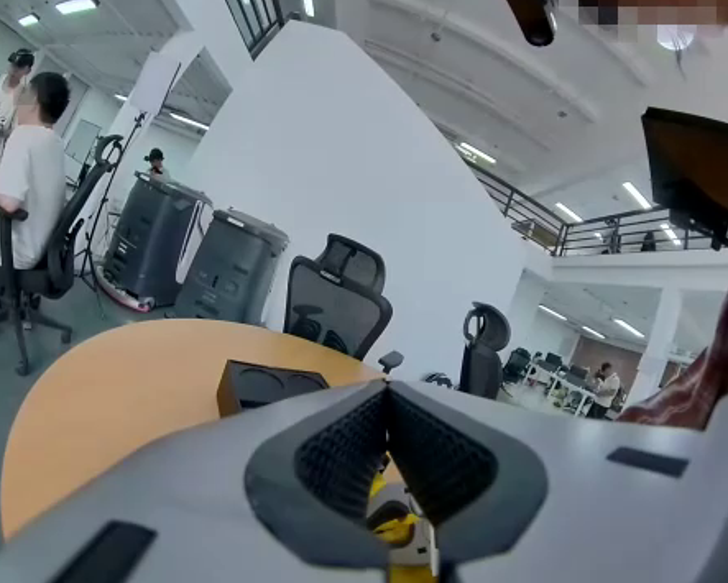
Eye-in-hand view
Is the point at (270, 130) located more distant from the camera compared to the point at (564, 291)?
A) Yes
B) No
B
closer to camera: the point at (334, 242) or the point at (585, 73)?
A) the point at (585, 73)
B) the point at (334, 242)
B
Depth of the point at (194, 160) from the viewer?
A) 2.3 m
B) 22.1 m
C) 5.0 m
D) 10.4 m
A
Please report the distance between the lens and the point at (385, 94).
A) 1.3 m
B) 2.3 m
B
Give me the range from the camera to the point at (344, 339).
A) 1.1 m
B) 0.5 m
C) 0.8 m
A
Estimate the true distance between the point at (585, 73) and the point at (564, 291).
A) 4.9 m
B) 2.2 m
A
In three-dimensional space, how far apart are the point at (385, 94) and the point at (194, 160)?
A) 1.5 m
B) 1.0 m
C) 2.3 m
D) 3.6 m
C
